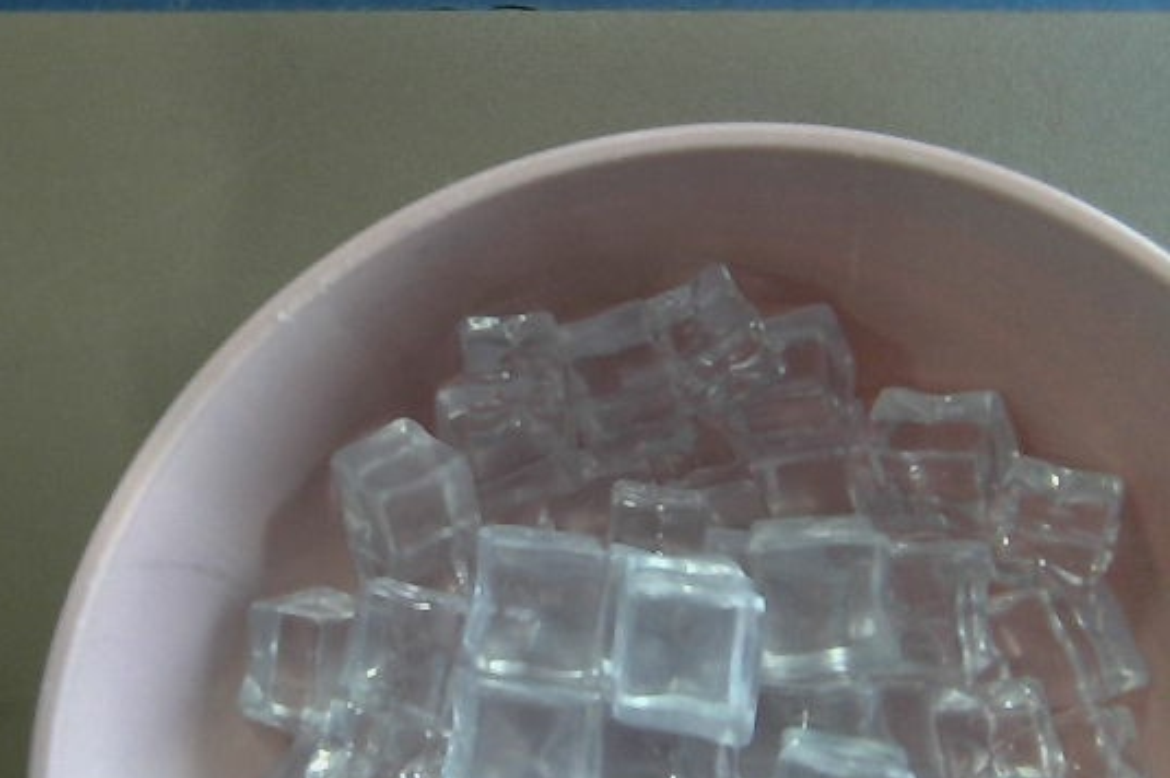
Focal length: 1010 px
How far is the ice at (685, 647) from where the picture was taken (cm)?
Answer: 16.4cm.
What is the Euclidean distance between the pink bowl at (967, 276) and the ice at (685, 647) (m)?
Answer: 0.074m.
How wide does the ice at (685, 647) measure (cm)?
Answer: 2.3cm.
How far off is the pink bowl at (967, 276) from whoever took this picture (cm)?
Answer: 16.0cm.
